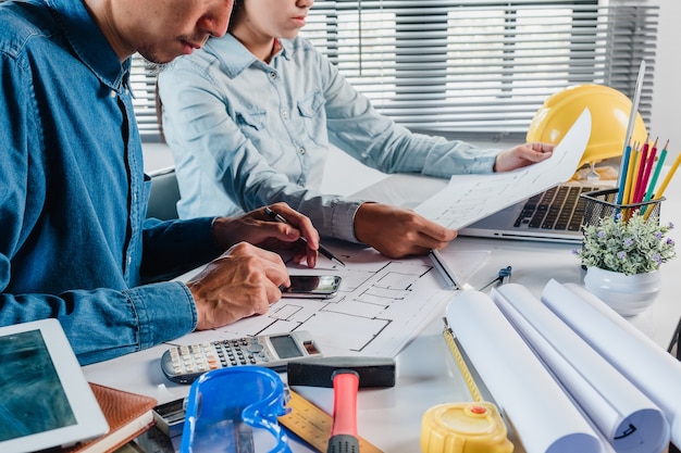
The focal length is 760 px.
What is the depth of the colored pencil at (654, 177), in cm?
109.6
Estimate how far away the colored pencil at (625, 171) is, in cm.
109.0
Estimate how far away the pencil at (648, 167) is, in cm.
108.6
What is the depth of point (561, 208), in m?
1.419
